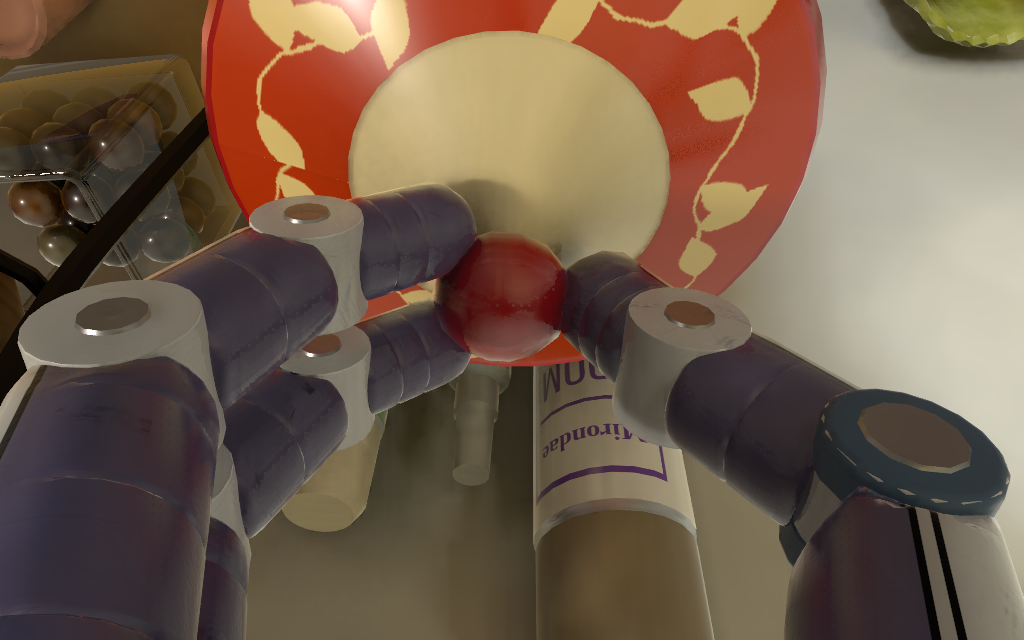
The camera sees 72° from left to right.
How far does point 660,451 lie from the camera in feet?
0.91

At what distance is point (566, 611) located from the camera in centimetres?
23.4

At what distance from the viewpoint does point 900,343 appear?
439 mm

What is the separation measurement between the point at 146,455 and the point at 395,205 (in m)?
0.06

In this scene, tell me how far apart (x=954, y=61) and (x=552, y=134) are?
819 millimetres

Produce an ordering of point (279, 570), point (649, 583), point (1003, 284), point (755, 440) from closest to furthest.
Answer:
1. point (755, 440)
2. point (649, 583)
3. point (279, 570)
4. point (1003, 284)

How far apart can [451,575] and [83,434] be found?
0.29 meters

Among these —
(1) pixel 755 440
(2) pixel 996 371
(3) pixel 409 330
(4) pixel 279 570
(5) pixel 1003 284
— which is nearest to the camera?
(1) pixel 755 440

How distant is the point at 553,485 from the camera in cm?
27.2

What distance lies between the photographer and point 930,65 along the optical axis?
746mm

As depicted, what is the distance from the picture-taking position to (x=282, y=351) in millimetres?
90

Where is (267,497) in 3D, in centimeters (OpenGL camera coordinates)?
(-3.3, -2.4, -9.5)

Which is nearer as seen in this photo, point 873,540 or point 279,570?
point 873,540

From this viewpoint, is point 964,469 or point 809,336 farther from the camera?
point 809,336

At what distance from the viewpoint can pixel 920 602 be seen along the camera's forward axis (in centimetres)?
6.1

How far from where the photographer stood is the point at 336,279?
0.332ft

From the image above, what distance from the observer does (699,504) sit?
356 mm

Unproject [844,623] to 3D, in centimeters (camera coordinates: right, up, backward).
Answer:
(3.0, -2.7, -6.3)

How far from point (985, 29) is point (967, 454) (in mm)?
859

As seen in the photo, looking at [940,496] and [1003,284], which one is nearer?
[940,496]

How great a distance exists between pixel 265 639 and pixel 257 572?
34 mm

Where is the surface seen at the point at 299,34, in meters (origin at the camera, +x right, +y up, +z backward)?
(-0.041, 0.055, -0.135)

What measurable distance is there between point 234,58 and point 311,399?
81mm
